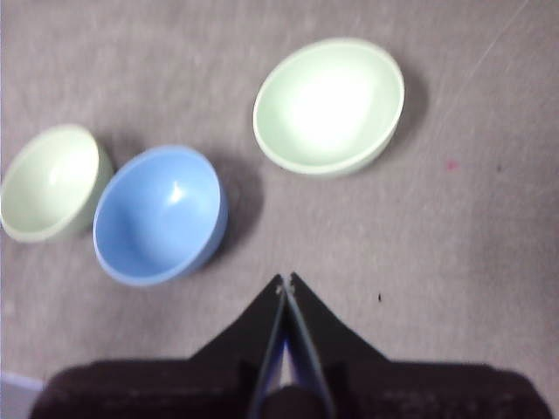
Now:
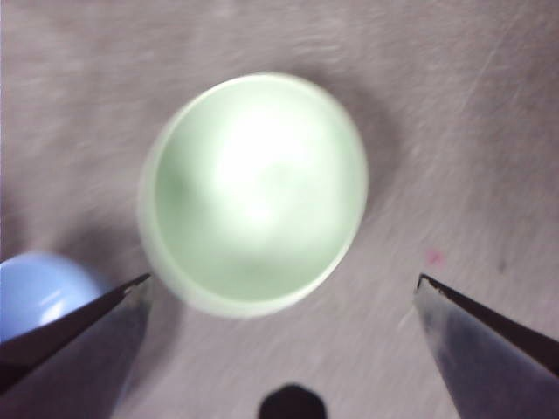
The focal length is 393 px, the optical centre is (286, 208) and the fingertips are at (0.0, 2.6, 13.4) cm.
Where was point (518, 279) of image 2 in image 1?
[510, 175]
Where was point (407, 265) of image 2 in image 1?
[431, 170]
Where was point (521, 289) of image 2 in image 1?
[512, 182]
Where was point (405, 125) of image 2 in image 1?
[432, 85]
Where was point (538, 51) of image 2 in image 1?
[523, 43]
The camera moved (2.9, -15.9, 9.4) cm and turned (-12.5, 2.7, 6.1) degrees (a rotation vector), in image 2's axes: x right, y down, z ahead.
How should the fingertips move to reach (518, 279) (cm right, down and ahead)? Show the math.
Same point in image 1: (510, 175)
Lens distortion: small
With the camera's turn undone = (510, 175) rotated by (12.5, -2.7, -6.1) degrees = (487, 64)
Shift in y = 64 - 279 = -215 px
Pixels from centre = 64 - 208 = -144 px
Depth = (focal length * move down - pixels from centre * move ahead) / shift = (393 * (-15.9) - (-144) * 9.4) / (-215) = (-6248.7 - (-1353.6)) / (-215) = -4895.1 / (-215) = 22.8 cm
Right of the camera = (x - centre x) * depth / focal length = (518 - 286) * 22.8 / 393 = 13.5 cm
Down from the camera = (y - centre y) * depth / focal length = (279 - 208) * 22.8 / 393 = 4.1 cm
From the fingertips = (right, down, depth) - fingertips = (13.5, 4.1, 22.8) - (0.0, 2.6, 13.4) = (13.5, 1.5, 9.4) cm
Between the fingers? no
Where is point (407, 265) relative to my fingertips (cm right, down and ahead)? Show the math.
Same point in image 1: (431, 170)
Lens distortion: small
With the camera's turn undone = (431, 170) rotated by (12.5, -2.7, -6.1) degrees = (407, 67)
Shift in y = 67 - 265 = -198 px
Pixels from centre = 67 - 208 = -141 px
Depth = (focal length * move down - pixels from centre * move ahead) / shift = (393 * (-15.9) - (-141) * 9.4) / (-198) = (-6248.7 - (-1325.4)) / (-198) = -4923.3 / (-198) = 24.9 cm
Right of the camera = (x - centre x) * depth / focal length = (407 - 286) * 24.9 / 393 = 7.7 cm
Down from the camera = (y - centre y) * depth / focal length = (265 - 208) * 24.9 / 393 = 3.6 cm
From the fingertips = (right, down, depth) - fingertips = (7.7, 3.6, 24.9) - (0.0, 2.6, 13.4) = (7.7, 1.0, 11.5) cm
Between the fingers? no
